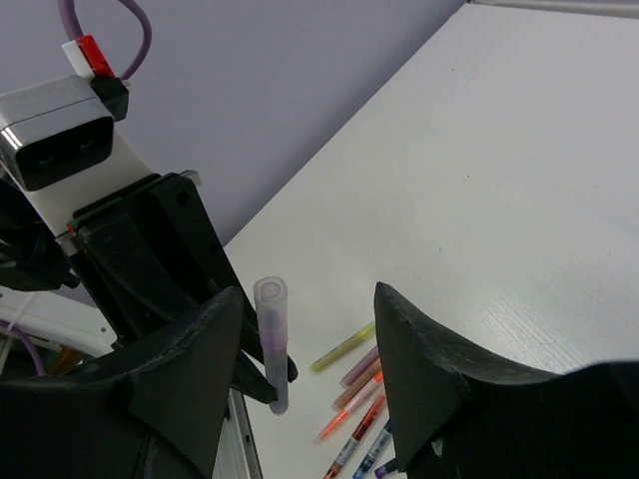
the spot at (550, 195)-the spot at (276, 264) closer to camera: the spot at (550, 195)
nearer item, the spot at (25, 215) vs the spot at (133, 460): the spot at (133, 460)
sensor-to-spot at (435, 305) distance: 17.1 inches
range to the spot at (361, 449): 15.8 inches
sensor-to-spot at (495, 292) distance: 15.7 inches
